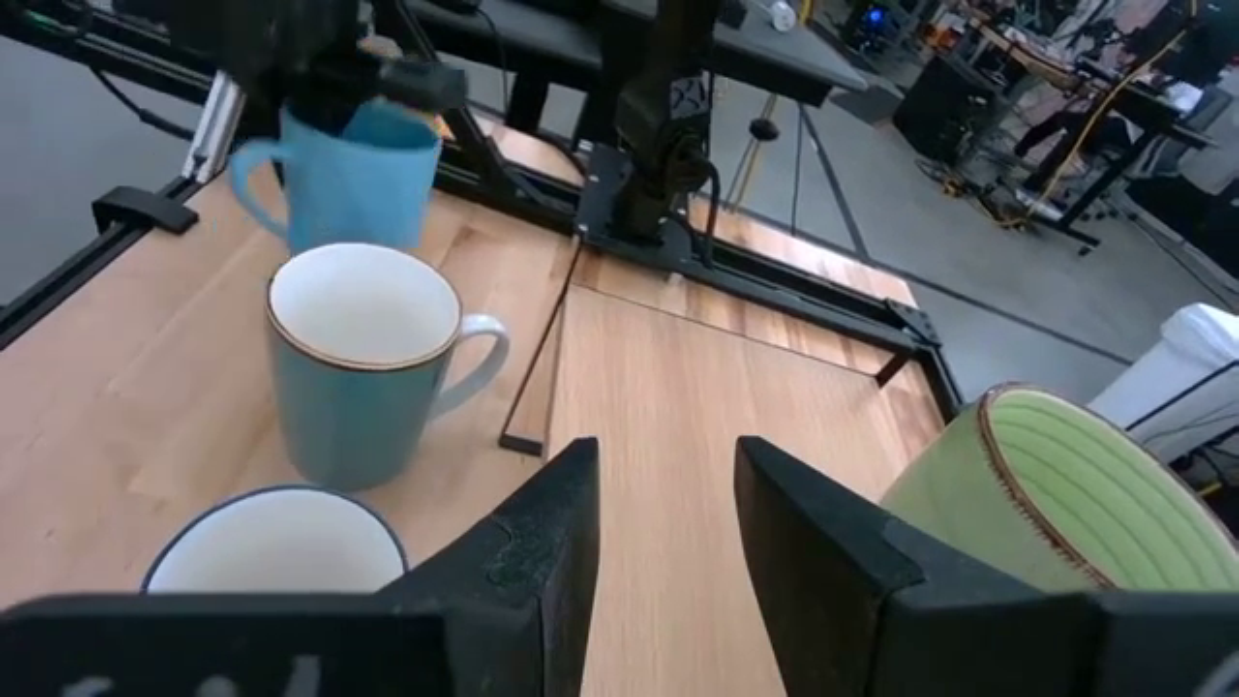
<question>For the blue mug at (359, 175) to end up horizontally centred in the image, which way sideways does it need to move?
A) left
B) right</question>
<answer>B</answer>
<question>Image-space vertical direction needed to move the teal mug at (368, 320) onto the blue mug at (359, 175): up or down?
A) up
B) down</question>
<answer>A</answer>
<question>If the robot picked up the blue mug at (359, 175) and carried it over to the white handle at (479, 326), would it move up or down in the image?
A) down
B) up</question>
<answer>A</answer>
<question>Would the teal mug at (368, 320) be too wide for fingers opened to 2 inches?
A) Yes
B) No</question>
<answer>A</answer>
